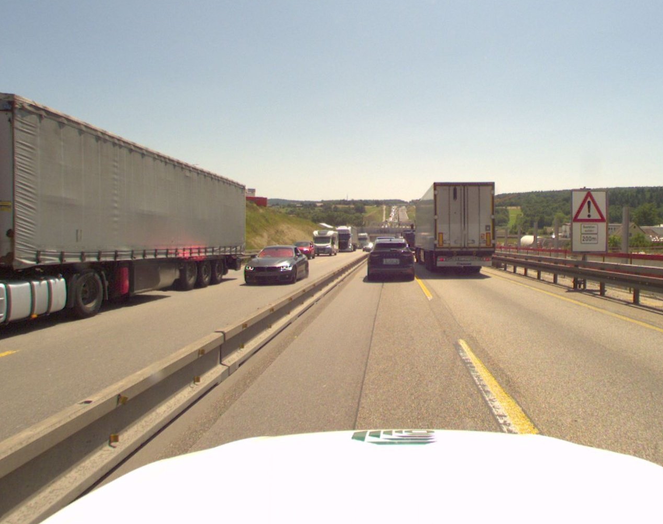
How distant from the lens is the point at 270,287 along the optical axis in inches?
688

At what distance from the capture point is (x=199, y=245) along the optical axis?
17114mm

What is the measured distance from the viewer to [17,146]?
9.02 m

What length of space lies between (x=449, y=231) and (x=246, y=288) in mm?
8796

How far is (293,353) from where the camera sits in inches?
282

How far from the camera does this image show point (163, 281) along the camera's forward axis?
14.6 m

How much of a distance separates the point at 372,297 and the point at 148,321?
5637 mm

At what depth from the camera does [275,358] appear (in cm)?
674

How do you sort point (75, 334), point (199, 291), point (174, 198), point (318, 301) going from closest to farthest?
point (75, 334), point (318, 301), point (174, 198), point (199, 291)

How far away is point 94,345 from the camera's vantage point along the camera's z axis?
26.8ft

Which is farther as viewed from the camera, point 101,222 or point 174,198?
point 174,198

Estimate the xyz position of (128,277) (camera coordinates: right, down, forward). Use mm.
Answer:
(-4804, 349, 12902)

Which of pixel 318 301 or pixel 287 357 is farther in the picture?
pixel 318 301

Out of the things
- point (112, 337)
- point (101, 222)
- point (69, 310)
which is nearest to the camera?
point (112, 337)

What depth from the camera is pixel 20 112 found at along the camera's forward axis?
942cm

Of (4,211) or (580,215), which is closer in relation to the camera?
(4,211)

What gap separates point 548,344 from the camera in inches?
279

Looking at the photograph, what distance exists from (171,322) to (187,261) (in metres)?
6.89

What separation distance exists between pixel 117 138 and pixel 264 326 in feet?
22.1

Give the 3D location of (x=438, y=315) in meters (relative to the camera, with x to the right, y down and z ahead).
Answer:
(2.22, 1.06, 10.22)

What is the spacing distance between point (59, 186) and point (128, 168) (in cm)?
265

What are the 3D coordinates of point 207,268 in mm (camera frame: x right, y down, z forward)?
(-4168, 209, 18213)

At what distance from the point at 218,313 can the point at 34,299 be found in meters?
3.29
